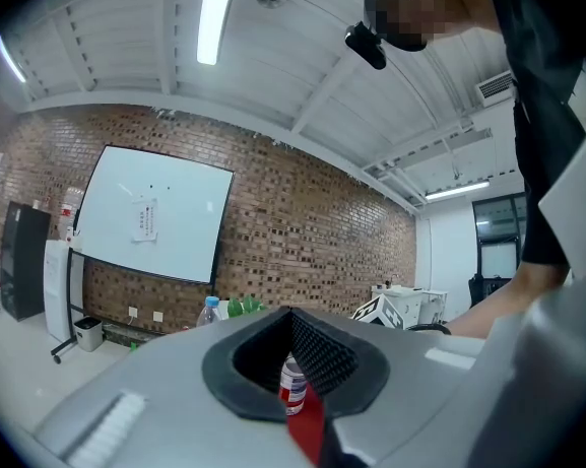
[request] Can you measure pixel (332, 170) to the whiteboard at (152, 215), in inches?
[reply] The direct distance between pixel (332, 170) and the whiteboard at (152, 215) works out to 84.7in.
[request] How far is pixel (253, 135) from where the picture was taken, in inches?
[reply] Relative to the camera, pixel (253, 135) sits at a depth of 63.0in.
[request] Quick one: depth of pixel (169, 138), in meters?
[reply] From the viewpoint of this photo, pixel (169, 138) is 1.160m away.
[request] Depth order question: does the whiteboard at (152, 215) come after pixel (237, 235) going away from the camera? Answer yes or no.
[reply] no
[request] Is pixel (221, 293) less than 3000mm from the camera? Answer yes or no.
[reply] yes
